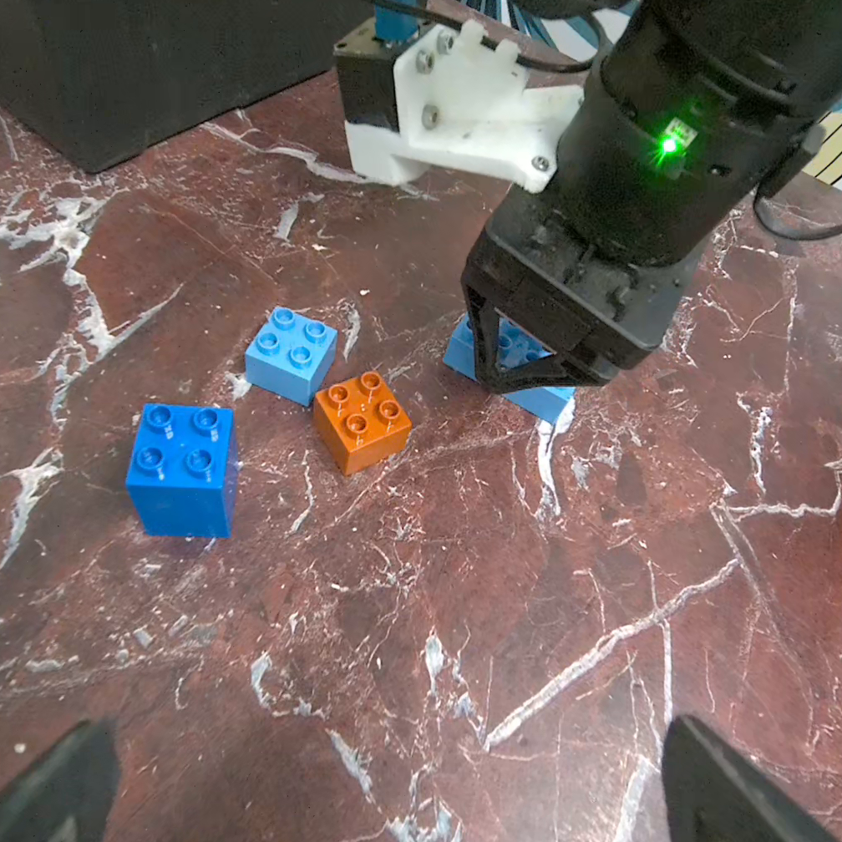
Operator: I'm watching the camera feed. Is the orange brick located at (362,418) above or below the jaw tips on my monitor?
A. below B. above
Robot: B
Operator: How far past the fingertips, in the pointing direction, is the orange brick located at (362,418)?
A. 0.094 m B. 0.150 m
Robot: B
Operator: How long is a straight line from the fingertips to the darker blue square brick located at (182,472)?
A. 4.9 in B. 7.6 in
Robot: A
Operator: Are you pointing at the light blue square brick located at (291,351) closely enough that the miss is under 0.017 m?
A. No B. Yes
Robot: A
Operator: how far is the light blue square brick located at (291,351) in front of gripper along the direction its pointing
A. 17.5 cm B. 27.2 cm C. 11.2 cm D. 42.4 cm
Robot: A
